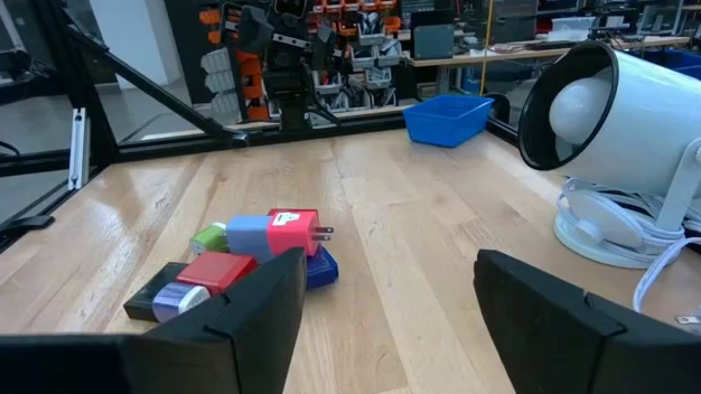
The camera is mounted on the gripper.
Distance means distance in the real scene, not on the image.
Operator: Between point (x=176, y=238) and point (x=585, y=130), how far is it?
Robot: 437 mm
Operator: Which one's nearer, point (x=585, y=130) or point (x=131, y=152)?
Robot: point (x=585, y=130)
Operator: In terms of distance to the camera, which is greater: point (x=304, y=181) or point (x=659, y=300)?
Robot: point (x=304, y=181)
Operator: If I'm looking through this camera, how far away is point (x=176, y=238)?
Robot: 429 mm
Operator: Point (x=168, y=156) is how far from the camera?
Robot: 700 mm
